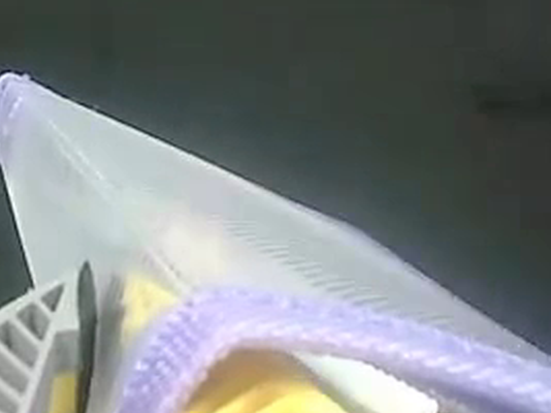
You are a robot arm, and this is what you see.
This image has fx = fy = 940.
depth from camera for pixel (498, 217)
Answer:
40.4 cm.
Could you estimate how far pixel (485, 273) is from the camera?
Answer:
39.3 cm.
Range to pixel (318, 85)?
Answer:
40.8 cm.
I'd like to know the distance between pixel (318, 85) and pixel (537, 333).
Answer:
13.4 cm.
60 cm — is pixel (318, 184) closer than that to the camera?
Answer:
Yes.
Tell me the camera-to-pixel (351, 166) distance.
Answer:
39.7 cm.
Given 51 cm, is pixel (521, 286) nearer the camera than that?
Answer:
Yes.
